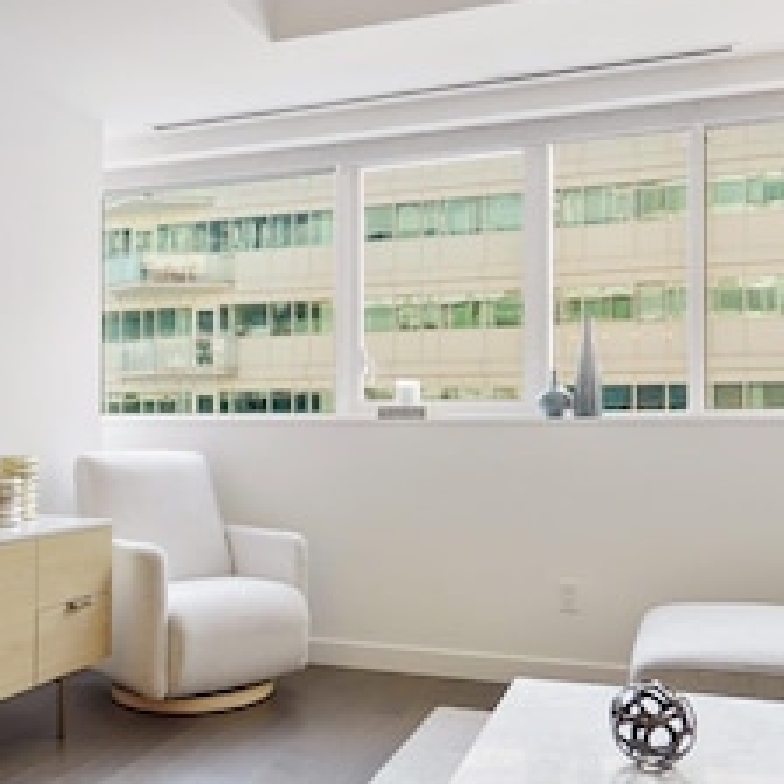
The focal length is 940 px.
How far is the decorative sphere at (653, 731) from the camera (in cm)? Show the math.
Edge pixels: (653, 680), (653, 772)
Real span ≈ 15.8 cm
Span in the image = 772 − 680 = 92 px
Depth = focal length × real span / span in the image = 940 × 15.8 / 92 = 161.4 cm
